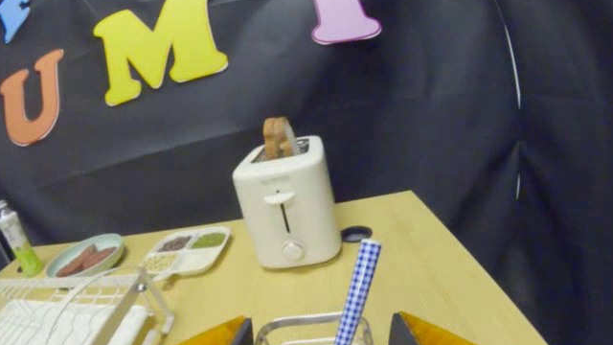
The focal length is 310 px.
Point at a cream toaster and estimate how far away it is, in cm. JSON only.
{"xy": [284, 192], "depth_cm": 37.2}
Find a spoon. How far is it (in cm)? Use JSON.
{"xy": [370, 247], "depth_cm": 16.6}
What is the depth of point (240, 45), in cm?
59.6
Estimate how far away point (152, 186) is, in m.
0.70
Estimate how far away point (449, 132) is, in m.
0.68
